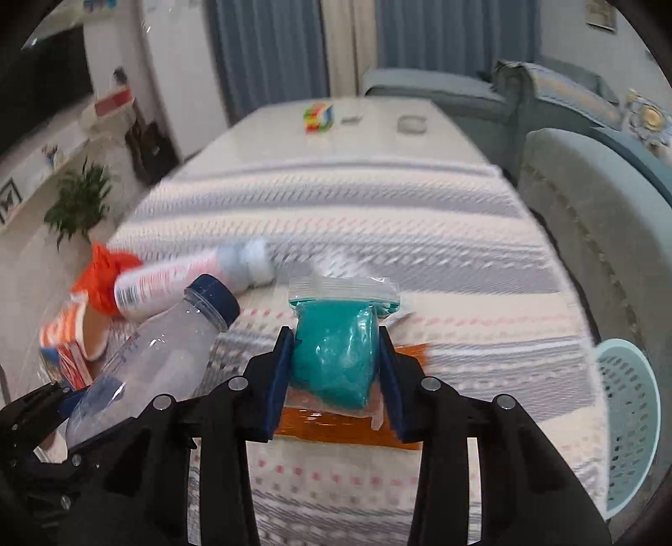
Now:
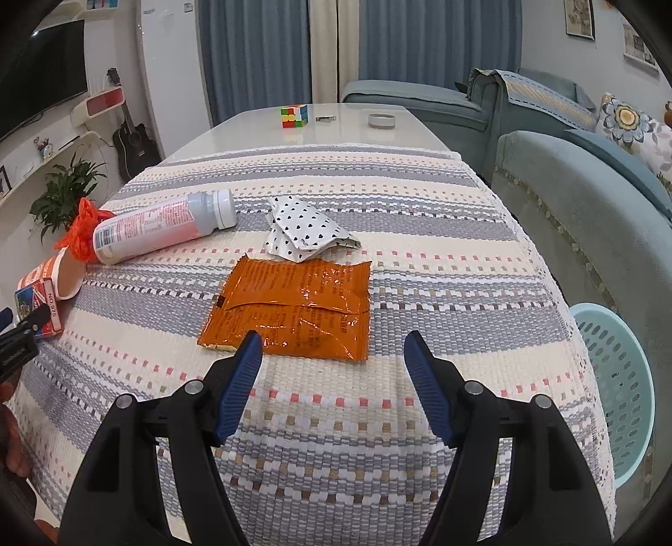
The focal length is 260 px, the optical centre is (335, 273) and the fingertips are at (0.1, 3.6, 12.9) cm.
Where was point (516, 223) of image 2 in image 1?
[560, 267]
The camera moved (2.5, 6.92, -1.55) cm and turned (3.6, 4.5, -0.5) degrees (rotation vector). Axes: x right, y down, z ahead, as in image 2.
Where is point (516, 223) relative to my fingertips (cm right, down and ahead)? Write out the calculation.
Same point in image 1: (560, 267)
Lens distortion: too large to triangulate
Depth ≈ 25.4 cm
Right of the camera ≈ 21.8 cm
Down from the camera ≈ -6.0 cm
Offset = (right, down, depth) - fingertips = (21.8, -6.0, 25.4) - (0.1, 3.6, 12.9) = (21.7, -9.6, 12.5) cm
Between the fingers? no
